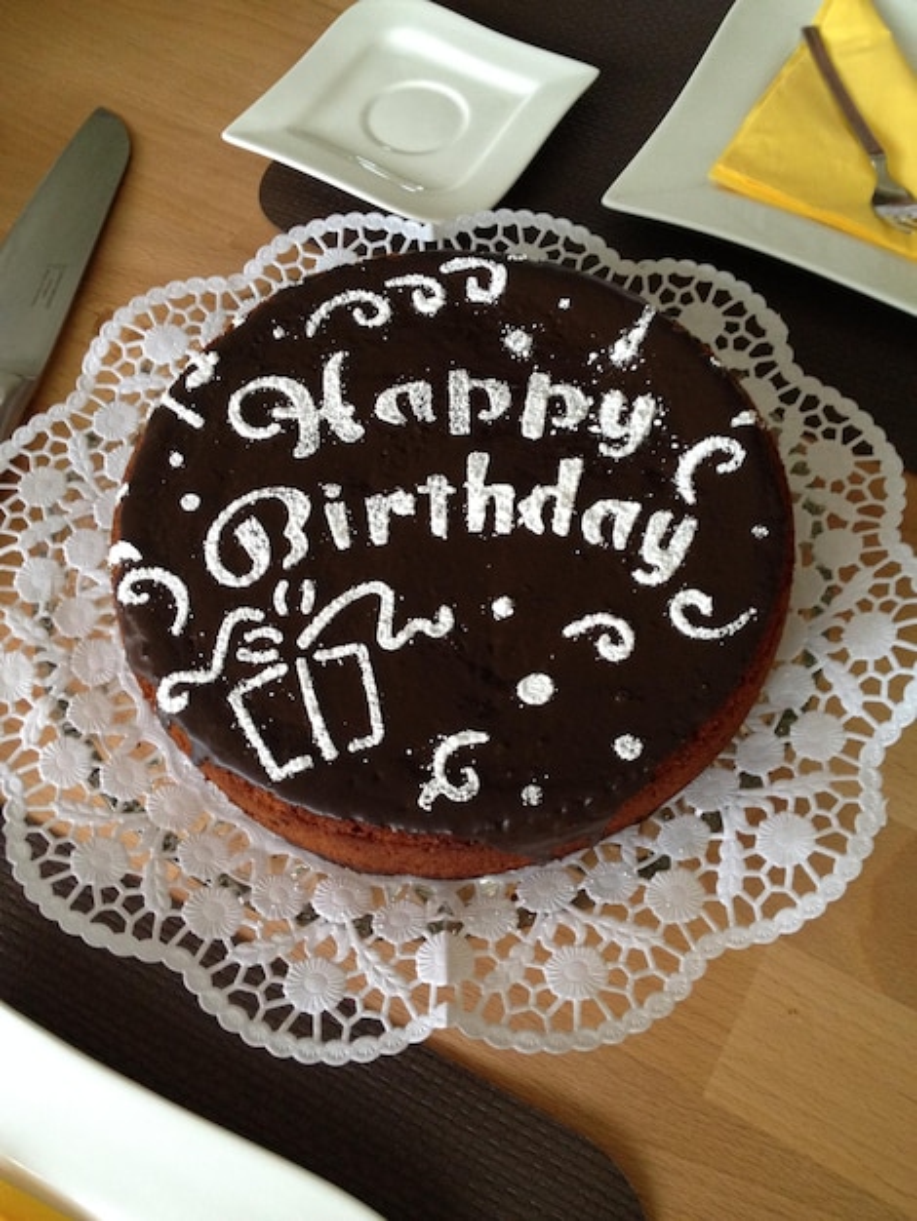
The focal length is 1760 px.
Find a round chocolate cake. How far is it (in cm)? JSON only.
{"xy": [451, 562], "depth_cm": 67.7}
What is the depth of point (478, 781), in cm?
64.7
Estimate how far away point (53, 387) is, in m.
0.796
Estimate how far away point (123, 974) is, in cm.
67.7
